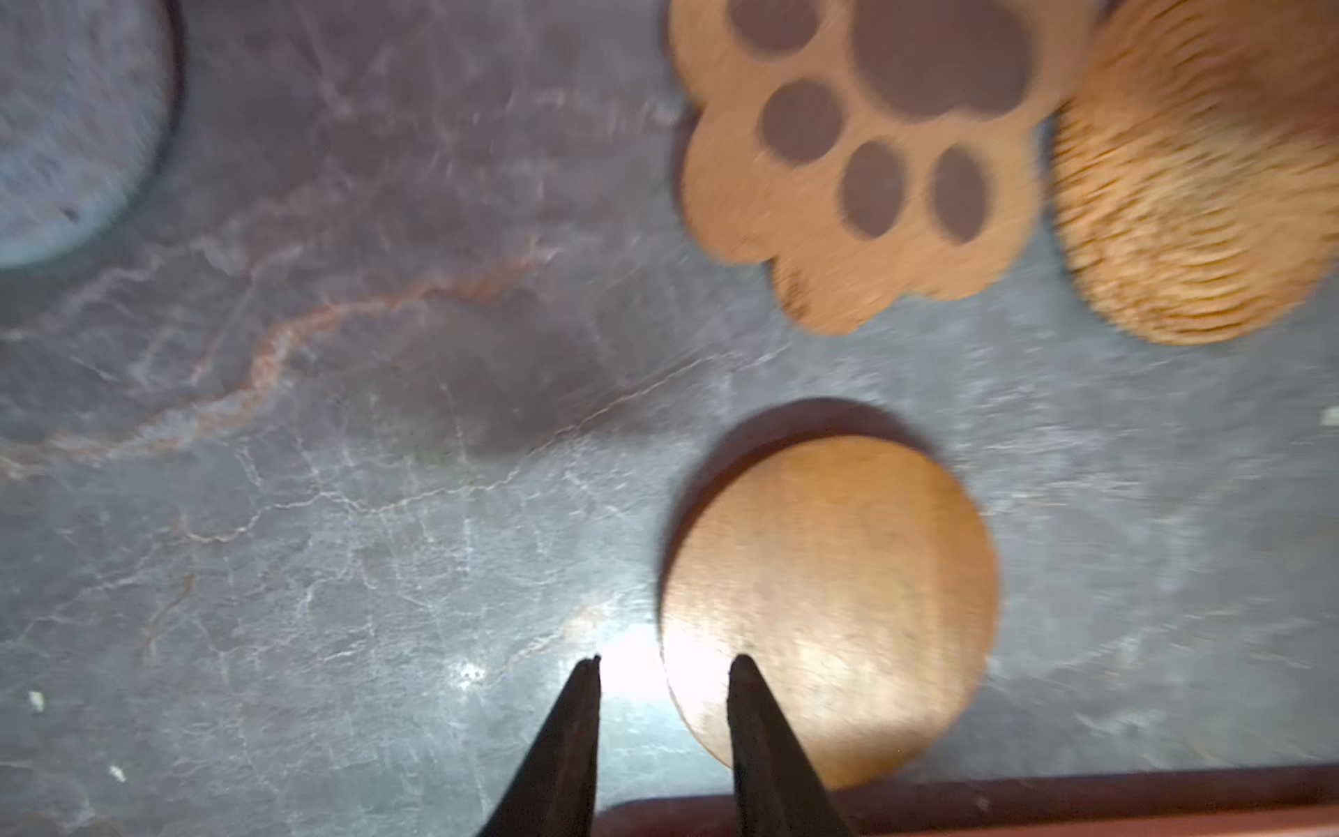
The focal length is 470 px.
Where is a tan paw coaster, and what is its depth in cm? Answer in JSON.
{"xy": [862, 176], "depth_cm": 13.2}
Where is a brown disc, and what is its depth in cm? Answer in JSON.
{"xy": [834, 562], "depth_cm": 14.5}
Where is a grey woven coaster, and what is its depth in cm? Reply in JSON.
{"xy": [109, 85], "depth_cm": 11.1}
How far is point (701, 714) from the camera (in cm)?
14.6
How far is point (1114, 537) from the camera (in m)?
0.165
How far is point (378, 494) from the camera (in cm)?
13.7
